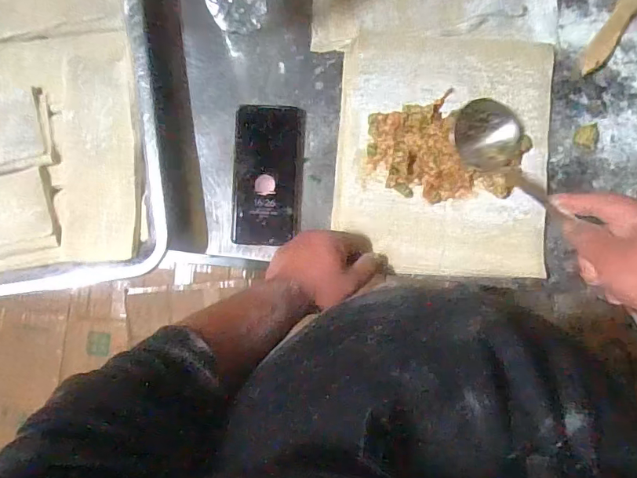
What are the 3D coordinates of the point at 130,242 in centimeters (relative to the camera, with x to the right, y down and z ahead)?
(-20.9, 0.5, 52.3)

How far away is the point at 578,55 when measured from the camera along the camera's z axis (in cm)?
57.0

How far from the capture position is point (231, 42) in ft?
1.85

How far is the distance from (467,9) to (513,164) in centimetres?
19.9

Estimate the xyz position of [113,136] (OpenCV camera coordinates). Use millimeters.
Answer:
(-234, -116, 539)

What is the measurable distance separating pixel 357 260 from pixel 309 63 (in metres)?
0.25

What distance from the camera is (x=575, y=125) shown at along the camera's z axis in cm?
56.7

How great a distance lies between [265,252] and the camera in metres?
0.56

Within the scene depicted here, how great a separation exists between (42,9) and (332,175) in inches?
15.62

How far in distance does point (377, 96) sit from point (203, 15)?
222mm

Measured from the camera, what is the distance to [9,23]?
0.57 metres

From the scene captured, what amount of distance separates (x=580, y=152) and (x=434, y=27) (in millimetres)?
229

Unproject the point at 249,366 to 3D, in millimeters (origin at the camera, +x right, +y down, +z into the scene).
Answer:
(-54, 100, 368)

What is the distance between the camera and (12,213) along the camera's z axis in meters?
0.56

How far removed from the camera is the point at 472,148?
1.762ft

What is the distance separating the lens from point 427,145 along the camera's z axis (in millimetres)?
543

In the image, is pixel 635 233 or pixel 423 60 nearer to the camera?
pixel 635 233

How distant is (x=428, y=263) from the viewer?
0.56m

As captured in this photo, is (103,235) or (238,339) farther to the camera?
(103,235)

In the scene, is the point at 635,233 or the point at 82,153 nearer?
the point at 635,233

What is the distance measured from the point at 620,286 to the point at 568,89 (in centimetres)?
29.4
